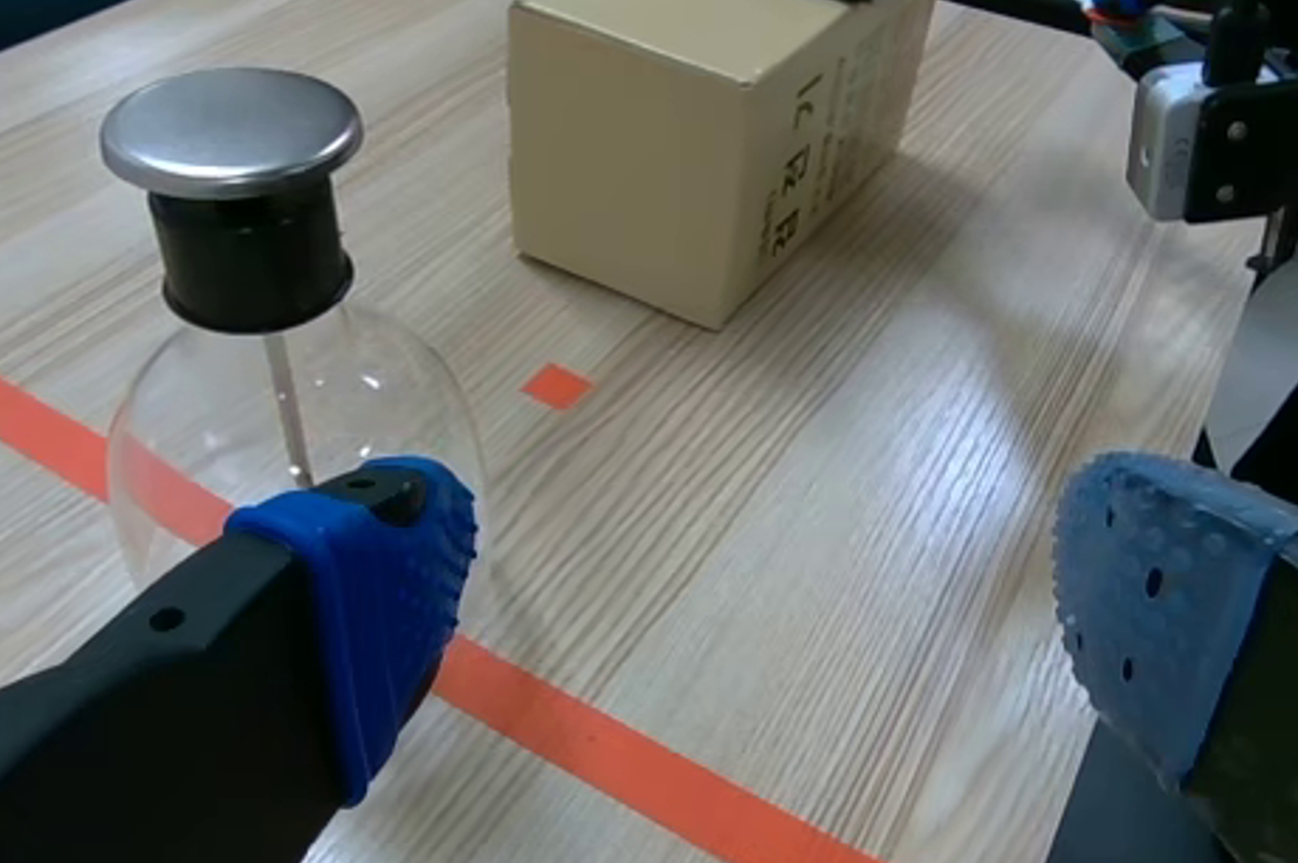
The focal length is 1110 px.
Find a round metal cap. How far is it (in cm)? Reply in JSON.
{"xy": [207, 133], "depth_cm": 21.3}
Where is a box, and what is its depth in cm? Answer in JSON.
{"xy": [704, 105], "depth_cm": 36.8}
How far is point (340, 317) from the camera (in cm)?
25.0
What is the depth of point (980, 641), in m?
0.326
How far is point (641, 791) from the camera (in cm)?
28.7
